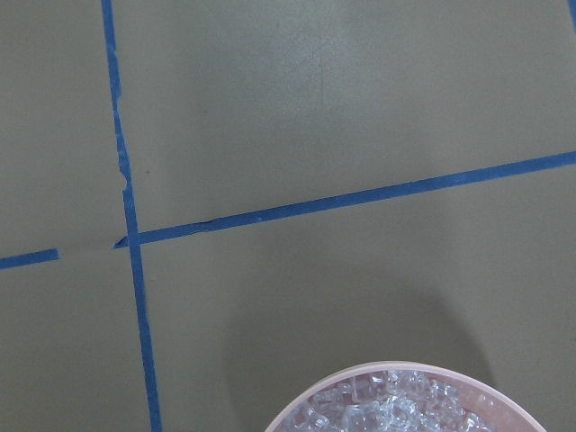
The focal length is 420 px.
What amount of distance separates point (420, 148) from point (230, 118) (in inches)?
6.53

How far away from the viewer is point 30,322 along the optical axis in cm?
37.2

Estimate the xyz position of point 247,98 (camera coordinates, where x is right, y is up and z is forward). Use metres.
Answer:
(-0.037, 0.103, 0.369)

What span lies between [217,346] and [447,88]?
0.292 m

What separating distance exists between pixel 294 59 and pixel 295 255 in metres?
0.172

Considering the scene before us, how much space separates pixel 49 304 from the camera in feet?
1.219

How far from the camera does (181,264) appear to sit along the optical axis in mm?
361

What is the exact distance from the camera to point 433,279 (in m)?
0.337

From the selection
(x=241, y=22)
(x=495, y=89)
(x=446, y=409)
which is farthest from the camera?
(x=241, y=22)

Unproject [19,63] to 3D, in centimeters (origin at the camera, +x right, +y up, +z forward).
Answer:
(-26.0, 14.6, 39.9)

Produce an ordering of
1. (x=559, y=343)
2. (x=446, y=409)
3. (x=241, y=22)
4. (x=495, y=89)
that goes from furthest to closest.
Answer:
(x=241, y=22)
(x=495, y=89)
(x=559, y=343)
(x=446, y=409)

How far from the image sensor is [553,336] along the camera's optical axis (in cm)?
32.3

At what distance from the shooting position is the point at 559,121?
0.338m

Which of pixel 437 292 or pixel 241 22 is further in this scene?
pixel 241 22

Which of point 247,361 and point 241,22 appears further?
point 241,22

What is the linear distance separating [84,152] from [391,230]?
284 mm

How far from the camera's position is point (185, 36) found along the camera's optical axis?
1.252ft

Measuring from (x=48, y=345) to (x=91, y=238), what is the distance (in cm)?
10.2

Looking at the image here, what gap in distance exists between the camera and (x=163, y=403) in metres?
0.351

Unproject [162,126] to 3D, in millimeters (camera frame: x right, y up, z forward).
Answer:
(-114, 80, 376)

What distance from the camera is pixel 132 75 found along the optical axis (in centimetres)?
38.4

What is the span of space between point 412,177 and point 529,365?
172mm

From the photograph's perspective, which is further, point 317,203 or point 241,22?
point 241,22
